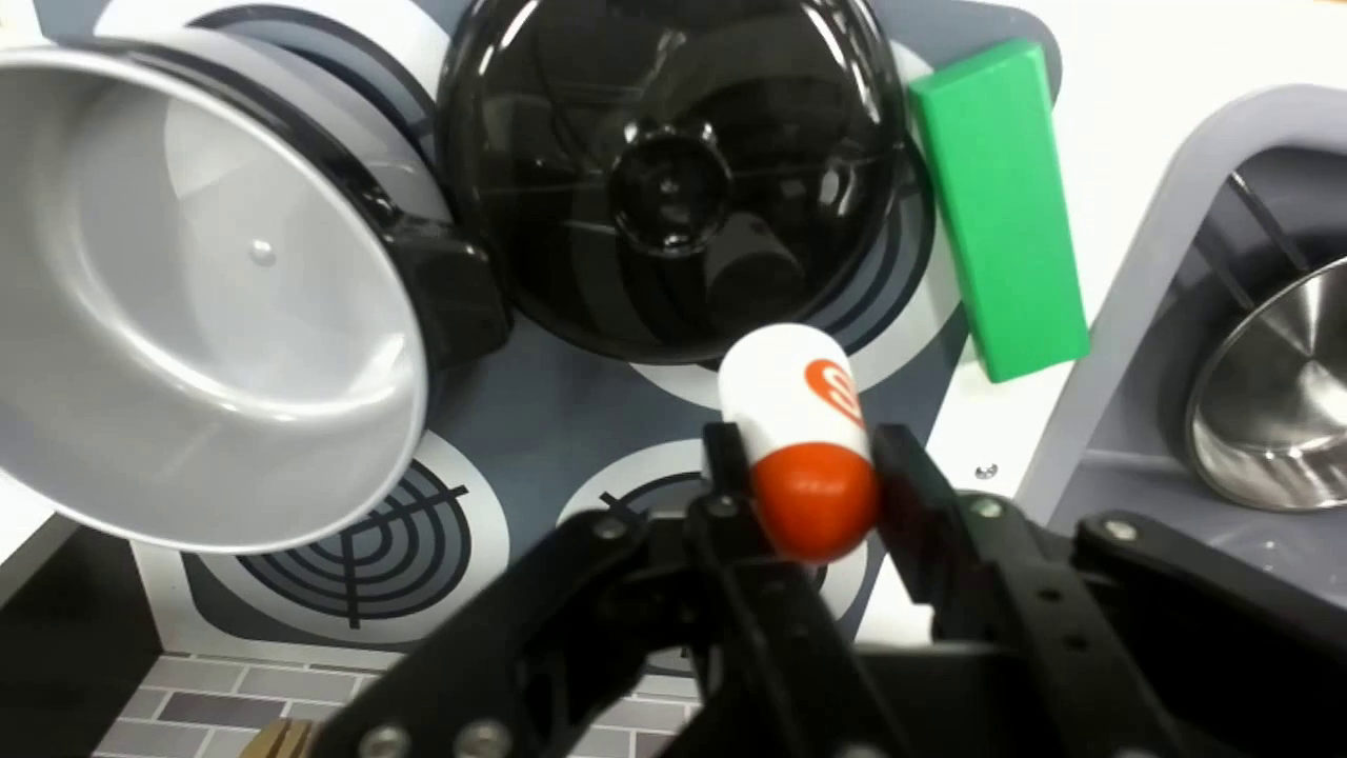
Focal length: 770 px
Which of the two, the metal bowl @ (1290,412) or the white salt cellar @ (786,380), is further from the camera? metal bowl
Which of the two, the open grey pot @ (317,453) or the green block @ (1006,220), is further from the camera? open grey pot
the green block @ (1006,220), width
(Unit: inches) 1.2
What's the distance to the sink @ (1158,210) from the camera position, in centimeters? 21.6
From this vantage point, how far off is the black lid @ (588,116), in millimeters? 194
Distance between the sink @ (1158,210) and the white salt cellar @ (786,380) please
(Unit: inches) 5.0
